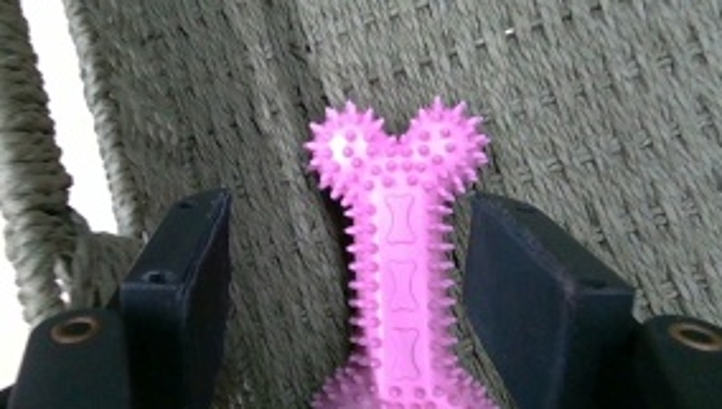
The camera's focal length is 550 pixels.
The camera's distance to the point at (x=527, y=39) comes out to 8.0 inches.
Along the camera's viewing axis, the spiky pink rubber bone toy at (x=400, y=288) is 6.7 inches out.
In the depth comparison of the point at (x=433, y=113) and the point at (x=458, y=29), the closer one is the point at (x=433, y=113).
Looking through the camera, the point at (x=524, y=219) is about 3.7 inches away.
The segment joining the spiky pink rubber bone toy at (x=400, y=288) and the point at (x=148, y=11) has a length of 5.6 inches.
